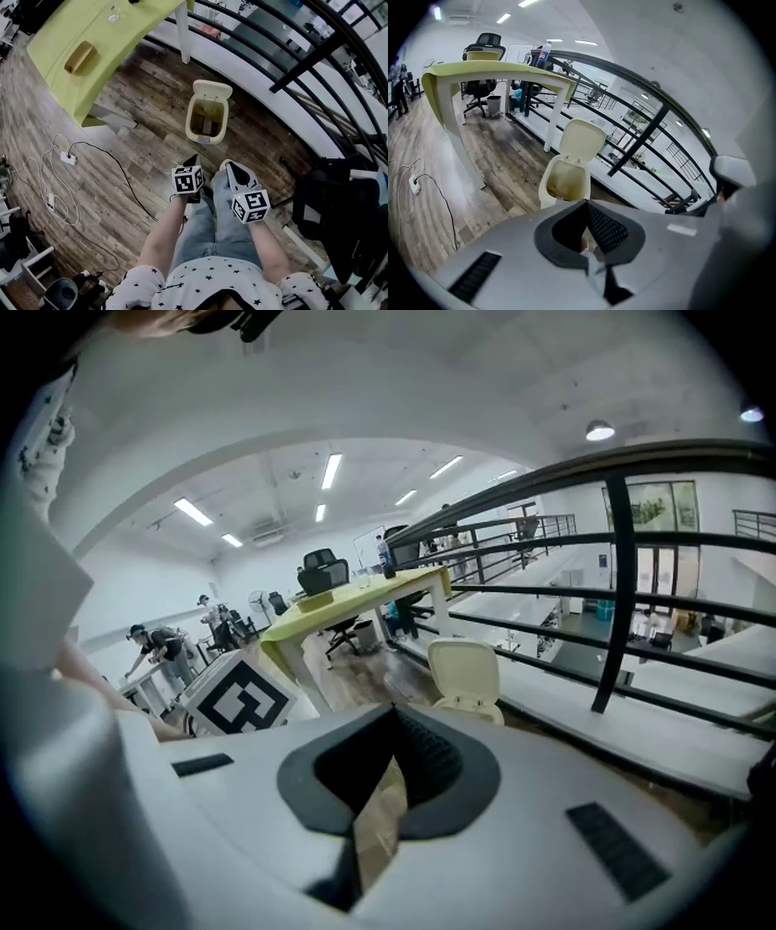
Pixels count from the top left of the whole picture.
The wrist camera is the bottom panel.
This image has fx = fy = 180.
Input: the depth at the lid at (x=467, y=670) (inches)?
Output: About 17.6 in
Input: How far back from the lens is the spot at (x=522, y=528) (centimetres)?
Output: About 289.1 cm
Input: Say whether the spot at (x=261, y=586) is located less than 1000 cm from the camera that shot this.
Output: Yes
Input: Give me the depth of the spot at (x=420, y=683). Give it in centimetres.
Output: About 123.1 cm
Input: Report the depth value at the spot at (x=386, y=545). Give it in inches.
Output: About 35.8 in
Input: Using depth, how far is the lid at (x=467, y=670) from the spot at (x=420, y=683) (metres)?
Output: About 0.853 m
